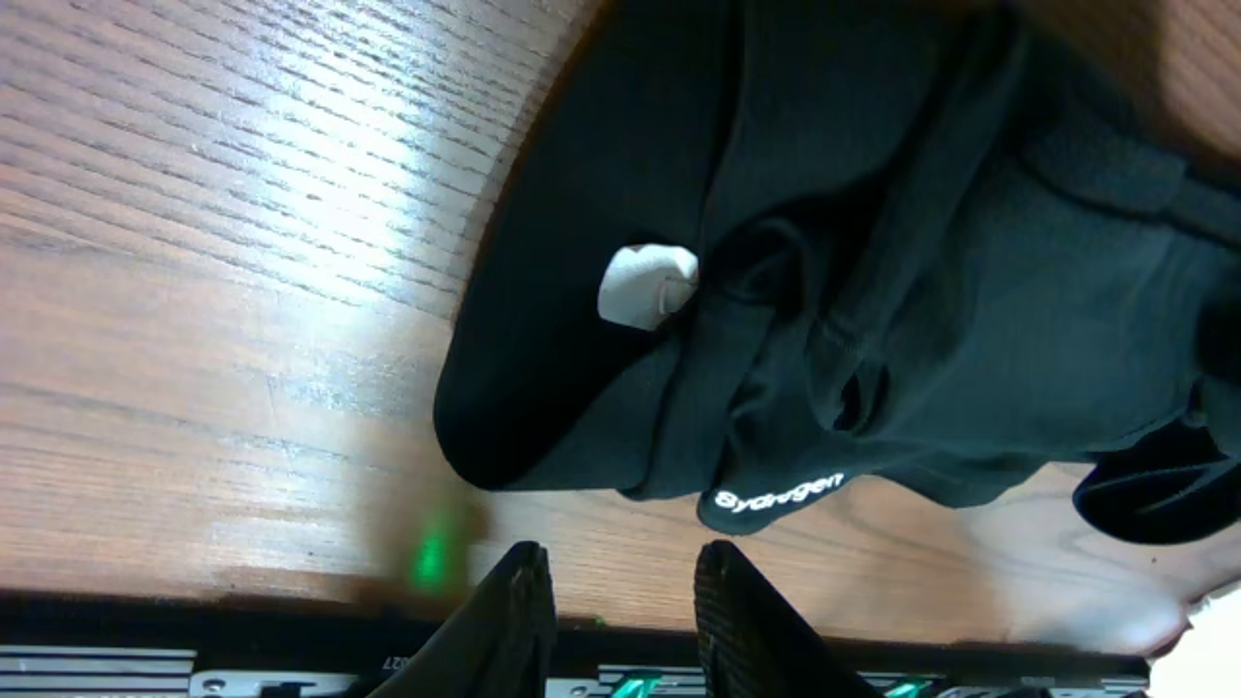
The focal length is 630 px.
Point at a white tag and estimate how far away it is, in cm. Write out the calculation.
Pixel: (648, 287)
Opposite edges: (605, 274), (692, 296)
Span in the image = sqrt((692 - 605)^2 + (296 - 274)^2) = 90 px
Physical span: about 2.4 cm
Depth = focal length * physical span / span in the image = 630 * 2.4 / 90 = 16.8 cm
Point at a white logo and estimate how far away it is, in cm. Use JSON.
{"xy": [730, 503], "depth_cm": 21.3}
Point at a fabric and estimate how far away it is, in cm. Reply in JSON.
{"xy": [958, 322], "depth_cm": 17.0}
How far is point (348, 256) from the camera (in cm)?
17.0
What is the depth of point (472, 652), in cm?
6.1
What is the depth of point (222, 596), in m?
0.286
